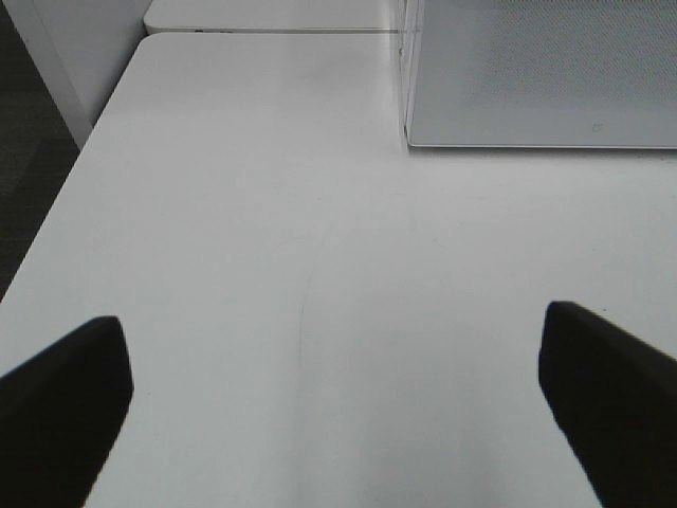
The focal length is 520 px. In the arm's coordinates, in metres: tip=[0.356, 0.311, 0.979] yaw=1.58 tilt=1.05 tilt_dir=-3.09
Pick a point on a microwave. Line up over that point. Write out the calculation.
Microwave: pixel (499, 73)
Going straight down, the gripper lands: below the image
Offset right in the image ≈ 0.134 m
Offset up in the image ≈ 0.341 m
Image right, in the arm's axes = (cos(yaw), sin(yaw)) = (cos(1.58), sin(1.58)) = (-0.009, 1.000)
Image up, in the arm's axes = (-sin(yaw), cos(yaw)) = (-1.000, -0.009)
Move = offset right × image right + offset up × image up = 0.134 × (-0.009, 1.000) + 0.341 × (-1.000, -0.009) = (-0.342, 0.131) m
Goal = tip + move = (0.356, 0.311) + (-0.342, 0.131) = (0.014, 0.442) m
Length of the move = √((-0.342)² + 0.131²) = 0.366 m
Lined up already (within 0.02 m)? 0.366 ≥ 0.02, so no
